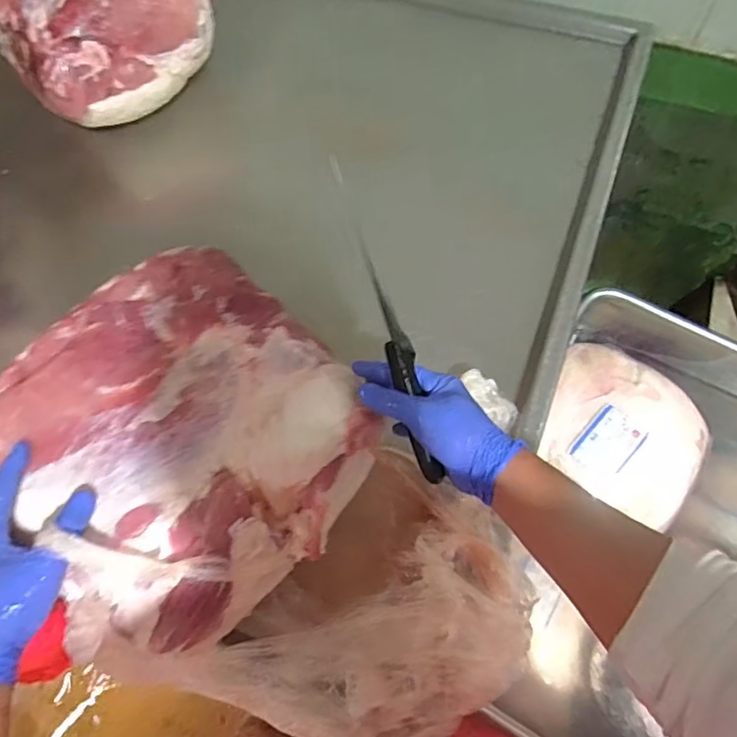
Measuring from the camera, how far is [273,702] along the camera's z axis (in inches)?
20.29

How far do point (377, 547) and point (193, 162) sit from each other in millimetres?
749

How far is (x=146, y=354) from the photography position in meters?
0.536

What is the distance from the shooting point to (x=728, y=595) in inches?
13.16

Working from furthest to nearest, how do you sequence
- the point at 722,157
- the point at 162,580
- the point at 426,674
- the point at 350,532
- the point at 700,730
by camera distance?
1. the point at 722,157
2. the point at 350,532
3. the point at 426,674
4. the point at 162,580
5. the point at 700,730

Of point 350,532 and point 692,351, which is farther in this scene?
point 692,351

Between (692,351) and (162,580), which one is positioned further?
(692,351)

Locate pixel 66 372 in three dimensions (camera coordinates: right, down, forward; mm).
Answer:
(-290, 4, 534)

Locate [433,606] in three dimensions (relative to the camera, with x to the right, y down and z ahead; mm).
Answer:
(66, 243, 566)

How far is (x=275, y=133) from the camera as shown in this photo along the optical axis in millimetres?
983

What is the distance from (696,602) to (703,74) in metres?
1.110

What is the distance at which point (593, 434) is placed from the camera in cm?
87.9

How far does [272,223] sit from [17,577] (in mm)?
765

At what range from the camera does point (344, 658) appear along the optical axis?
53.6 cm

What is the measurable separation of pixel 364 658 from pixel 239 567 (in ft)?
0.571

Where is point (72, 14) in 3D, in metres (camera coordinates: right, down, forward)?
(-0.389, -0.464, 0.729)

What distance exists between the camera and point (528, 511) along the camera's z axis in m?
0.434

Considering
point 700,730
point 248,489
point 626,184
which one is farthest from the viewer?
point 626,184

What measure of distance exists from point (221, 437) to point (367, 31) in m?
0.721

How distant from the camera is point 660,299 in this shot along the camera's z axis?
1.508 metres

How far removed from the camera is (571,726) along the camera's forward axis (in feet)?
2.780

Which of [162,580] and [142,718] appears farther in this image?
[142,718]

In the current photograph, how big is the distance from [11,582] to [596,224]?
77.2cm
